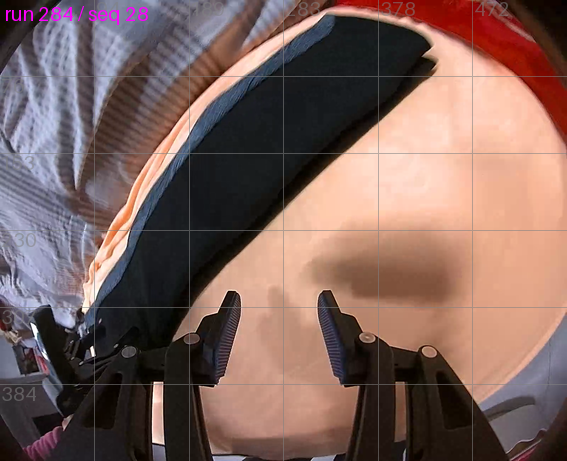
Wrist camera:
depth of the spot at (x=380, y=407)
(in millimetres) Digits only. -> 41
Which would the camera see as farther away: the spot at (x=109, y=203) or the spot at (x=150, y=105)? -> spot at (x=109, y=203)
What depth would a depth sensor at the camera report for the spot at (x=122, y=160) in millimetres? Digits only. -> 276
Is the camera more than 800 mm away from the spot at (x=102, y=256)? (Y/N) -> N
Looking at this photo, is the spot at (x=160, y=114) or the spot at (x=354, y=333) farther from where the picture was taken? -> spot at (x=160, y=114)
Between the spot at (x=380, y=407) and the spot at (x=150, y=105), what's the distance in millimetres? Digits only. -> 379
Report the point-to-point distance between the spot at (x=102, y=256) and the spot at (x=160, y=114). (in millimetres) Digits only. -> 340
